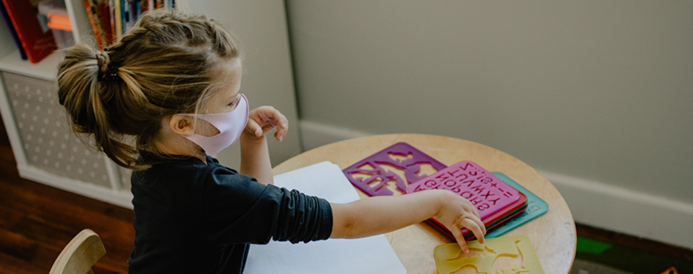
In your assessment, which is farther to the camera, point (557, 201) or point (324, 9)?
point (324, 9)

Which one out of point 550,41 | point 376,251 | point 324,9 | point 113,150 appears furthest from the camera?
point 324,9

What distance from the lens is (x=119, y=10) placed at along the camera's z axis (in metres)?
1.37

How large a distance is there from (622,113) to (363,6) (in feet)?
2.85

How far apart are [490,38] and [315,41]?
0.63 metres

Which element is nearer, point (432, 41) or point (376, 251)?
point (376, 251)

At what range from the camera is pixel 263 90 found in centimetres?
168

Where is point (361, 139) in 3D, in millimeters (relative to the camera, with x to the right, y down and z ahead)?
(36, 6, 1174)

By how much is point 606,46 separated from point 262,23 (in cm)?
105

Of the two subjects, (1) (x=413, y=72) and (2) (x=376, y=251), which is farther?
(1) (x=413, y=72)

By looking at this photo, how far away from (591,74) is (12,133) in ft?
6.93

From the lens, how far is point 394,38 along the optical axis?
5.28 feet

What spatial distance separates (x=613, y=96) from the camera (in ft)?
4.65

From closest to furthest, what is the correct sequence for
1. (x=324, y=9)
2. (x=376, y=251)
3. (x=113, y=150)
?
(x=113, y=150)
(x=376, y=251)
(x=324, y=9)

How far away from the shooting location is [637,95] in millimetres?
1389

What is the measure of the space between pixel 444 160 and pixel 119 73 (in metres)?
0.69

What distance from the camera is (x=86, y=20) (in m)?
1.47

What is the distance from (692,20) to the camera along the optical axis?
1.25 m

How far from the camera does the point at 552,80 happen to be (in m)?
1.46

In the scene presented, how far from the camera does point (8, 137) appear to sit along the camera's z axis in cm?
231

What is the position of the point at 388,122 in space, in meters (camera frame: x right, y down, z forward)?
(0.16, -0.06, 1.82)

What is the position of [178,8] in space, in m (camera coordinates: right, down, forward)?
(-0.46, -0.35, 1.30)

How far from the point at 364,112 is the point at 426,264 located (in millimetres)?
1073
